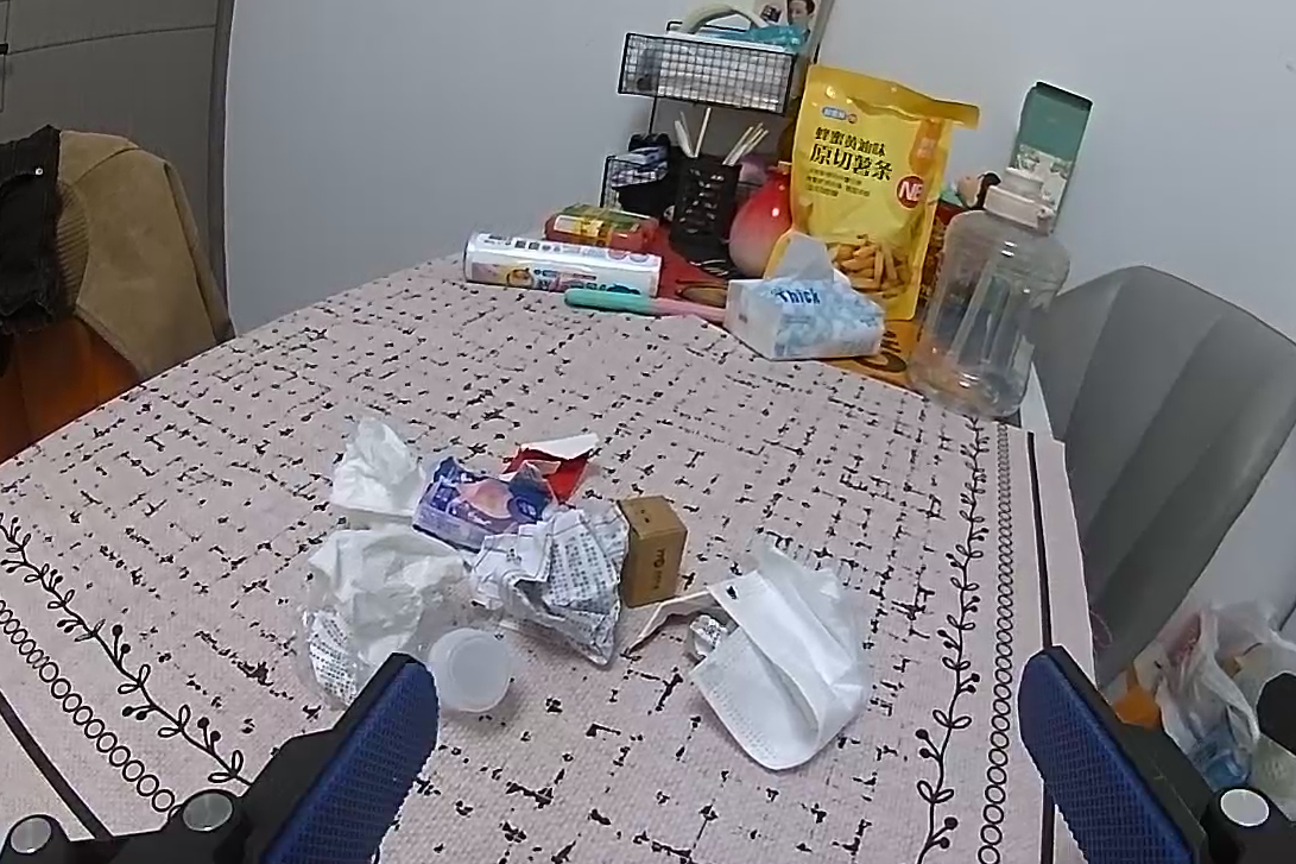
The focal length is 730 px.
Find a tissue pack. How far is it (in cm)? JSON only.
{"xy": [782, 316], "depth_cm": 64.4}
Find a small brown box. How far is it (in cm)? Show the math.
Position in the image: (656, 536)
Edge pixels: (653, 497), (653, 603)
Span in pixels = 603 - 497 = 106 px
True span ≈ 5.3 cm
Distance = focal length * true span / span in pixels = 730 * 5.3 / 106 = 36.5 cm
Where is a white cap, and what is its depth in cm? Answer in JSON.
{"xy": [472, 670], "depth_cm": 25.2}
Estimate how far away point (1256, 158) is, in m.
0.817
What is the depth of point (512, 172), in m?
1.233
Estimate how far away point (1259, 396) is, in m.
0.666
